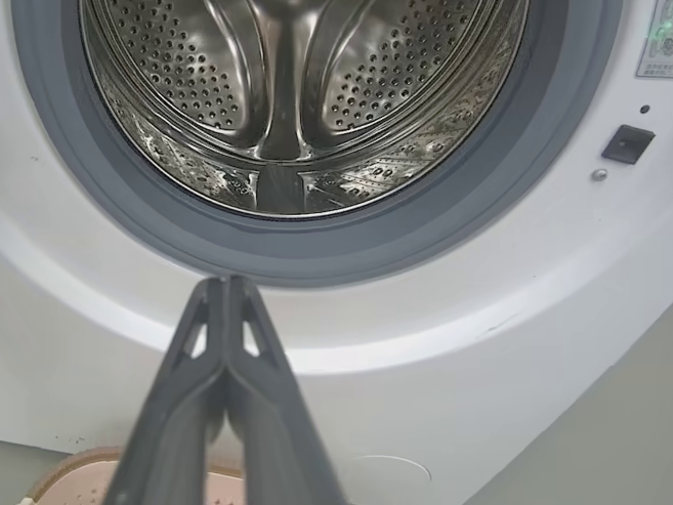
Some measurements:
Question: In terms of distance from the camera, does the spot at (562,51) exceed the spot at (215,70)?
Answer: No

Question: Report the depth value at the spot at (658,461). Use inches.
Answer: 32.9

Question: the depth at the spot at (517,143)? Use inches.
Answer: 13.6

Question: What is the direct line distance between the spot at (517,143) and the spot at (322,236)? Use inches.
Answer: 6.1

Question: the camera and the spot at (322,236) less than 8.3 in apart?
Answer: No

